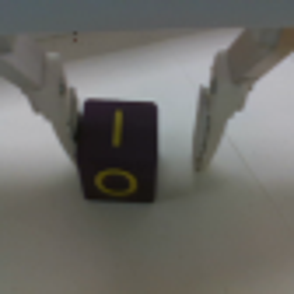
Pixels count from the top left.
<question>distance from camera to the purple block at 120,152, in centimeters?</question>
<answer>About 14 cm from the camera.</answer>
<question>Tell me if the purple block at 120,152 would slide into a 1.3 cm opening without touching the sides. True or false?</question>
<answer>false</answer>
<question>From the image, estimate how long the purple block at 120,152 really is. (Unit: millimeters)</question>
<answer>I'd put the purple block at 120,152 at 44 mm.</answer>
